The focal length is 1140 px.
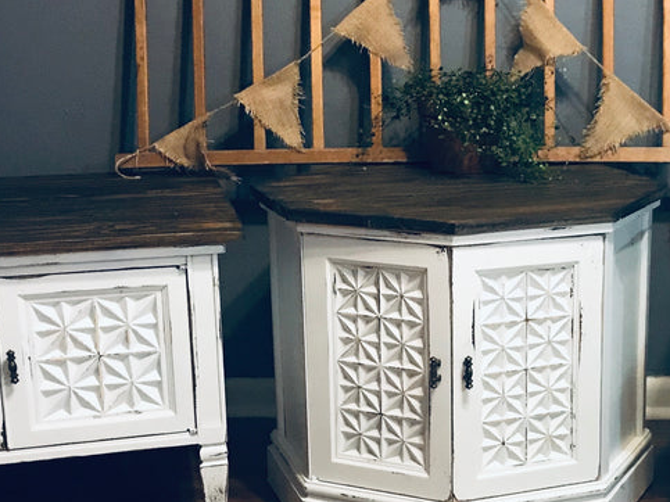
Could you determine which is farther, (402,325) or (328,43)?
(328,43)

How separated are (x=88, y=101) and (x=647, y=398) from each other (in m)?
1.48

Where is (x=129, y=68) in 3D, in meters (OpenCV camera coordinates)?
(-0.46, -0.42, 2.67)

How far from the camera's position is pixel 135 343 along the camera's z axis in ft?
6.85

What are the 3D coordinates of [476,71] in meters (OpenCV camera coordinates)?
(0.31, -0.39, 2.45)

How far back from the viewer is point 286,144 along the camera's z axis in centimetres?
260

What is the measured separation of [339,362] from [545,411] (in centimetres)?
39

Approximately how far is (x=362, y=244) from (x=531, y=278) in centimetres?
31

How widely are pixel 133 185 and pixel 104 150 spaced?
0.30 metres

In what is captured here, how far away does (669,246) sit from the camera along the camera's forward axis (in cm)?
260

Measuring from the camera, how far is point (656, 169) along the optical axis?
2542 mm

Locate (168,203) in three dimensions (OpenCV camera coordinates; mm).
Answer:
(-316, -93, 2249)

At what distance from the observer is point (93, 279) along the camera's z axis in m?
2.05

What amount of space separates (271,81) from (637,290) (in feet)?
2.93

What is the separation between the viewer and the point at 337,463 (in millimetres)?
2194

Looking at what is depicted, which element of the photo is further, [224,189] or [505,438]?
[224,189]

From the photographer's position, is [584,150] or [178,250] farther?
[584,150]

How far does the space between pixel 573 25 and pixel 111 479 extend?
1419 mm

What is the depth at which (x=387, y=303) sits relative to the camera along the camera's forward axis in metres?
2.06

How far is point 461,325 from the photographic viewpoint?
6.55ft

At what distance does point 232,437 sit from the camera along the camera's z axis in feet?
9.02
